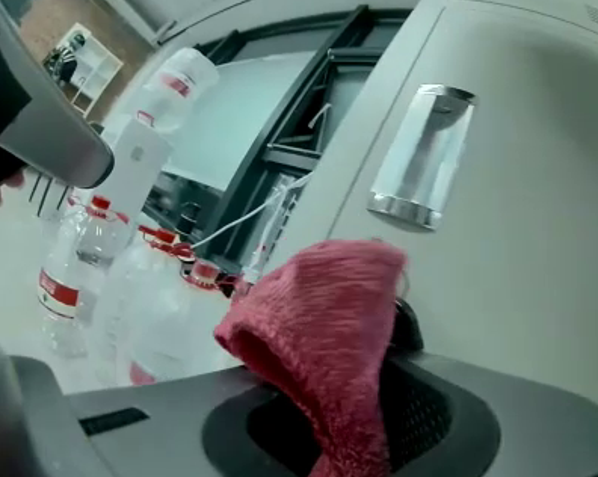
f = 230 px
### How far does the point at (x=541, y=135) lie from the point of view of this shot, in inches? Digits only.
3.2

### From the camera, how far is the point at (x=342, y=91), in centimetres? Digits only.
131.7

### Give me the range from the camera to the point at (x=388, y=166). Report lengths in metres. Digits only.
0.127

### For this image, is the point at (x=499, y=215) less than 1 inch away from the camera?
no

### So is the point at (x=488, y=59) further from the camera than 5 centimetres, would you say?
yes

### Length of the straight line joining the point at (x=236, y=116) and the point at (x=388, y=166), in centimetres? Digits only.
179.7

